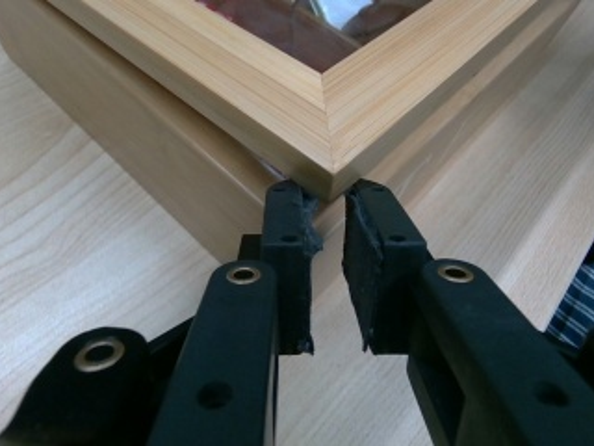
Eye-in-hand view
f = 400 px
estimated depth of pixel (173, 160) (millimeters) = 143
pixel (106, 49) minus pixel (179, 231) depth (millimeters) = -51
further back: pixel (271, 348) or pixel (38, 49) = pixel (38, 49)
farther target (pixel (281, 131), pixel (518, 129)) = pixel (518, 129)
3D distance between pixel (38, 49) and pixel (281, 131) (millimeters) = 160
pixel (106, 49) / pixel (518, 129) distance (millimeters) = 237
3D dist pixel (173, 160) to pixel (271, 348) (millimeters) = 100
